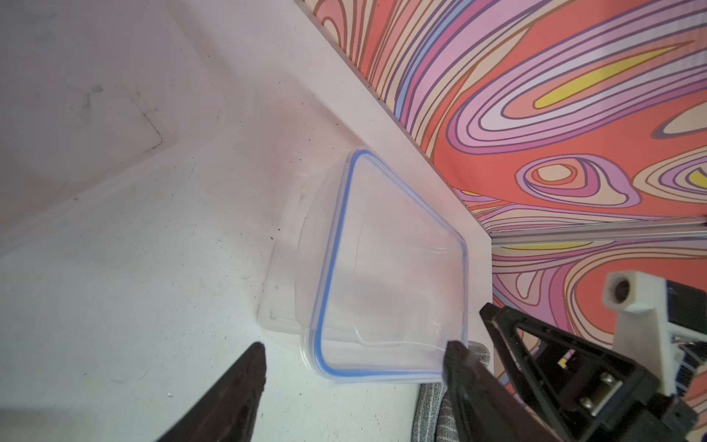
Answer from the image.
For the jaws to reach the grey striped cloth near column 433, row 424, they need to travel 4.3 in to the right, 12.0 in down and 4.8 in forward.
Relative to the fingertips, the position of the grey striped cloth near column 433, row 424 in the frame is lower.
